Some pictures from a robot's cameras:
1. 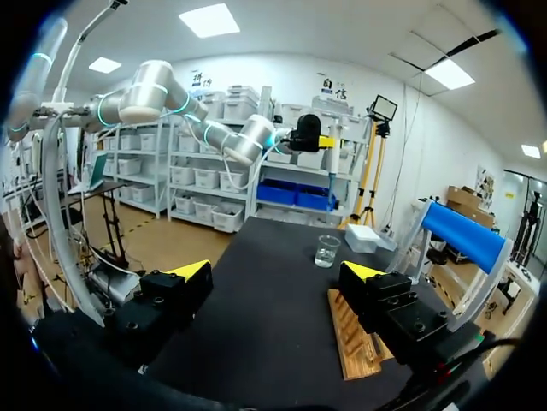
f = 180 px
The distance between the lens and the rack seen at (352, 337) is 0.7 feet.
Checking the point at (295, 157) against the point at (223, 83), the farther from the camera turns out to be the point at (223, 83).
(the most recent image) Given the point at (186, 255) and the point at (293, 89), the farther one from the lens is the point at (293, 89).
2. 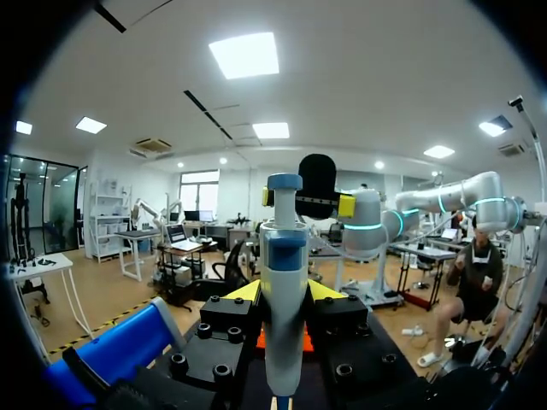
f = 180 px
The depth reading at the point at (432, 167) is 12.2 feet.
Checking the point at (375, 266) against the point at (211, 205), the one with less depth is the point at (375, 266).
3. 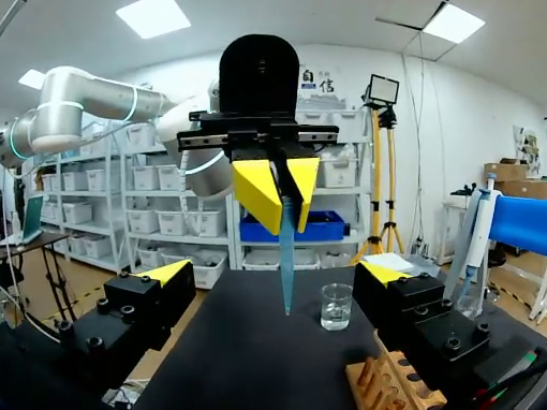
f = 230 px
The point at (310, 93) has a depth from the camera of 7.3 feet.
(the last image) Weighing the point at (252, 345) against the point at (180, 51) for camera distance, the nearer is the point at (252, 345).
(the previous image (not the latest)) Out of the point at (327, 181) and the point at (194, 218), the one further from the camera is the point at (194, 218).
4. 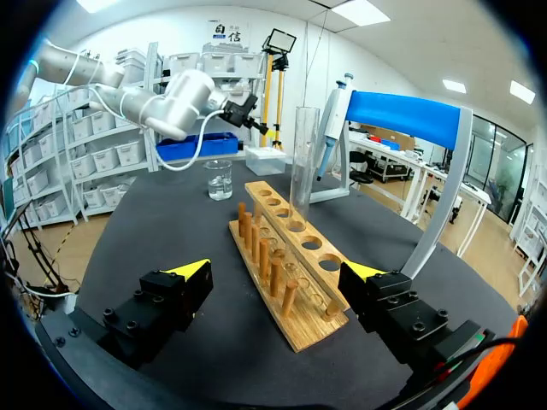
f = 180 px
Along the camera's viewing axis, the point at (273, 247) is 0.9 feet out.
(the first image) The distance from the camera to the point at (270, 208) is 7.5 feet.
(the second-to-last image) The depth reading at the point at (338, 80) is 7.2 feet.
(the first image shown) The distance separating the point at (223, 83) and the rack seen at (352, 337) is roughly 9.7 feet.
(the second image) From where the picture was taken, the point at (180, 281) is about 7.1 feet away.
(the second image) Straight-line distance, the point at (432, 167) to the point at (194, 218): 24.6 feet.
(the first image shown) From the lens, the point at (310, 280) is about 1.5 feet away.
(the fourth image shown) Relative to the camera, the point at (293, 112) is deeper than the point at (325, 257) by 7.4 feet.
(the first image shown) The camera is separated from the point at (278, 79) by 7.0 feet.
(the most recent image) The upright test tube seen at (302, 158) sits 0.5 feet from the camera.
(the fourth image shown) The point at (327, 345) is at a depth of 0.5 feet.
